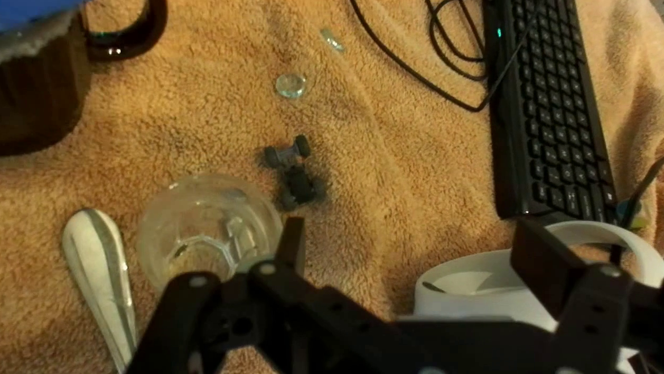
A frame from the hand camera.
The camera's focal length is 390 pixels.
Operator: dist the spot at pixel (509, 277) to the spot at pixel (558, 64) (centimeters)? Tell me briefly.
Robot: 24.3 cm or so.
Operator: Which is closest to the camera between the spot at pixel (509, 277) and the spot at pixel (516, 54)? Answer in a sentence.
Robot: The spot at pixel (509, 277) is closer to the camera.
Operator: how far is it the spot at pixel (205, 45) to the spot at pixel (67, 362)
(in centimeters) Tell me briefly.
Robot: roughly 18.0 cm
